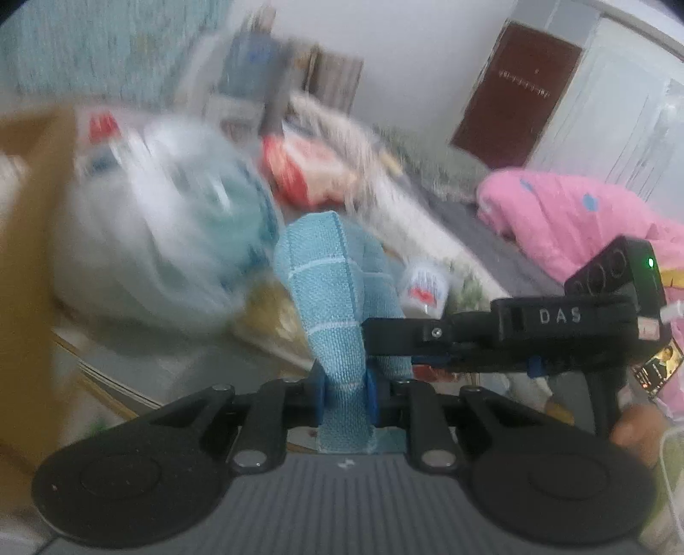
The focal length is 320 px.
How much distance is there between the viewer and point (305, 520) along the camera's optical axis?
0.153 ft

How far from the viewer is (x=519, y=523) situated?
0.134 feet

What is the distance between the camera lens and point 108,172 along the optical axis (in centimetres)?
21.8

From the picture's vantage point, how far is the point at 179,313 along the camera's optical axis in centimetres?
20.7

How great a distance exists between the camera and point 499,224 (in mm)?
651

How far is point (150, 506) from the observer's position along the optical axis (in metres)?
0.043

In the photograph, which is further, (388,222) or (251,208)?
(388,222)

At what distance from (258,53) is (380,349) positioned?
1743 millimetres

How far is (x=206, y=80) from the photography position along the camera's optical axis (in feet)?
4.537

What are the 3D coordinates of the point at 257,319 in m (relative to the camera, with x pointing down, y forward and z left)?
(0.022, 0.244, 0.069)

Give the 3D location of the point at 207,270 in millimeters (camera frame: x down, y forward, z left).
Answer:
(-14, 210, 97)

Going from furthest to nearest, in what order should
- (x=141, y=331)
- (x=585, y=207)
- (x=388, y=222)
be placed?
(x=585, y=207) > (x=388, y=222) > (x=141, y=331)

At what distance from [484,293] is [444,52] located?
2.615 m

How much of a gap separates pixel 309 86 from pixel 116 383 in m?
1.940

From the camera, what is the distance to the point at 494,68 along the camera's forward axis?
2.249m

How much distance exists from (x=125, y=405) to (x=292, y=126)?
2.299 feet

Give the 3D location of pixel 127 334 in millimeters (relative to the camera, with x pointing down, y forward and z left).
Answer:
(34, 209, 173)

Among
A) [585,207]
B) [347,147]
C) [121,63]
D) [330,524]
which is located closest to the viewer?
[330,524]

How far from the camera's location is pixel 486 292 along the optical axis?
376 mm

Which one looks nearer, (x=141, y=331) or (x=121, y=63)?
(x=141, y=331)

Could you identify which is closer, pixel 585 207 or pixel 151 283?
pixel 151 283

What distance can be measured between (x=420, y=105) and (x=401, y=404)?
108.59 inches

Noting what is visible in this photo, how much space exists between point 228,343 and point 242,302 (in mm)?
36
